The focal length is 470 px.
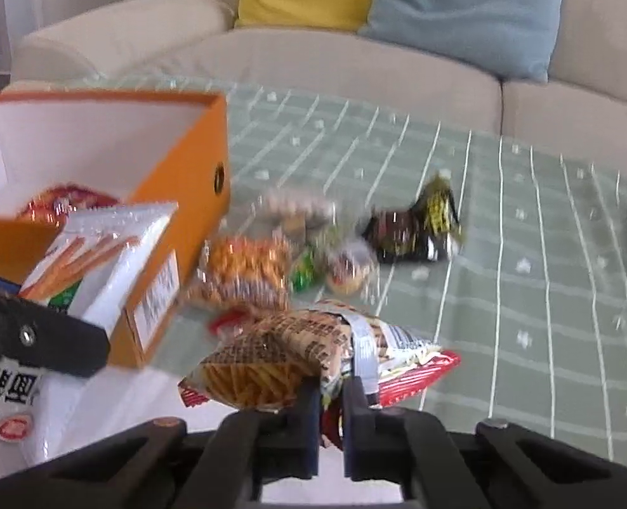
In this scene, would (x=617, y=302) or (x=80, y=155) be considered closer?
(x=617, y=302)

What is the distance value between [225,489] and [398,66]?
914mm

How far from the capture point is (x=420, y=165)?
563 millimetres

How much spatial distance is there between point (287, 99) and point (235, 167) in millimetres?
234

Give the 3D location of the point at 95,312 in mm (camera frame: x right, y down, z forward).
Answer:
(-85, 22, 172)

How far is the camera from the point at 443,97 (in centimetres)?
76.5

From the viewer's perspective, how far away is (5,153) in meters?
0.464

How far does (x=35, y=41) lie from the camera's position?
0.846 metres

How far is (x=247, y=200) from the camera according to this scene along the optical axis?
1.564ft

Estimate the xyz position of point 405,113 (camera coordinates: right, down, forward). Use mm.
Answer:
(141, -221, 709)

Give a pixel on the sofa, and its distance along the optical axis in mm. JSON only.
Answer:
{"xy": [403, 64], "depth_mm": 875}

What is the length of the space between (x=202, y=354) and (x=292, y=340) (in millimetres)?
188

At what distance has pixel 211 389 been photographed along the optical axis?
6.54 inches

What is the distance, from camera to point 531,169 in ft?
1.925

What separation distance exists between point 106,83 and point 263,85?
0.985 feet

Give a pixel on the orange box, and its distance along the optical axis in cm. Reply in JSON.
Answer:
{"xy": [188, 153], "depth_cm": 33.3}

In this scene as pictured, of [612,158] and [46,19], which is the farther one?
[46,19]

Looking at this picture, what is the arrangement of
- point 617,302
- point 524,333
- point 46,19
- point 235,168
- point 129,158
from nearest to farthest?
point 524,333 → point 617,302 → point 129,158 → point 235,168 → point 46,19

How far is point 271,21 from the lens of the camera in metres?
1.125
